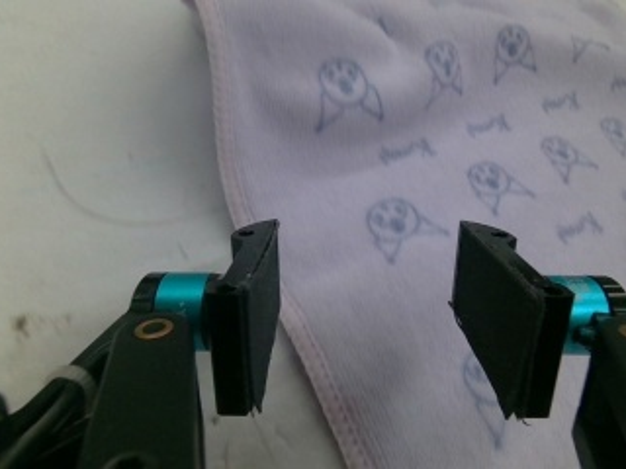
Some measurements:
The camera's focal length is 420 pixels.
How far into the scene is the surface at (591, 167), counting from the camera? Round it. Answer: 0.20 meters.
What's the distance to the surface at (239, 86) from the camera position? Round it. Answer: 0.13 meters.
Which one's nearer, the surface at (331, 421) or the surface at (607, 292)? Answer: The surface at (607, 292).
